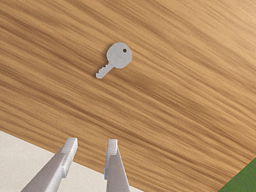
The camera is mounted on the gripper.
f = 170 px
<question>Compare the key at 116,58 with the spot at 71,166: which one is closer to the camera?</question>
<answer>The key at 116,58</answer>
<question>distance from the spot at 33,99 to the key at 116,58?</question>
<answer>11.6 cm</answer>
<question>Distance between the spot at 239,160 and the spot at 29,22 please</question>
<answer>31.7 cm</answer>
<question>How far back from the lens is the spot at 33,99?</question>
<answer>20.2 cm</answer>
<question>Can you tell how far the spot at 249,166 is from the camera?</question>
<answer>52.3 cm</answer>
<question>Give me the range from the camera to the spot at 104,44.</question>
<answer>18.0 cm</answer>
<question>Depth of the spot at 29,22 from the viewer?</question>
<answer>16.9 cm</answer>
